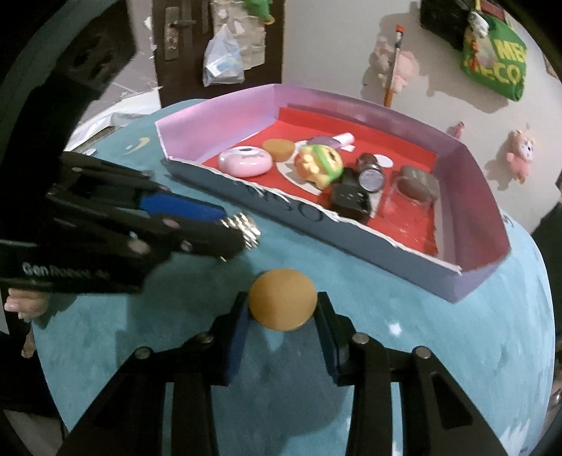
Compute the depth of the smooth orange ball at <282, 299> in camera coordinates.
Answer:
roughly 11.3 cm
Is point <455, 209> or point <303, 104> the nearer one?
Answer:
point <455, 209>
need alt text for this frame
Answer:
A black gripper holds a round orange-tan object over a blue-green table, with an open box of small items behind it.
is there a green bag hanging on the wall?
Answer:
Yes, a green bag with lettering on it hangs at the upper right.
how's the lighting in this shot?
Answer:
Bright and fairly even indoors.
Estimate the true distance between the smooth orange ball at <282, 299> and point <303, 104>.
Answer:
roughly 31.0 cm
